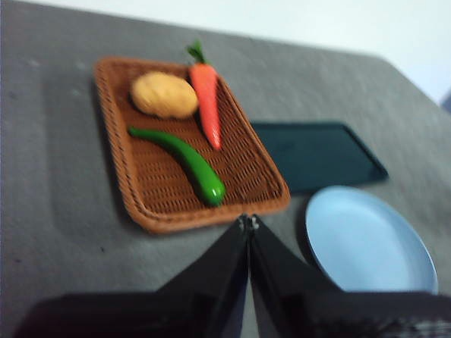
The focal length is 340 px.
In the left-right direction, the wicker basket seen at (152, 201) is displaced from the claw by eleven centimetres to the left.
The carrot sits forty centimetres from the gripper's fingertips.
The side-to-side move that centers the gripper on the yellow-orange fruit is twelve centimetres to the left.
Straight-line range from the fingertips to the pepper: thirty centimetres.
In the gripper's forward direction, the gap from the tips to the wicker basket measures twenty-four centimetres.
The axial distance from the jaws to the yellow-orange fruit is thirty-six centimetres.
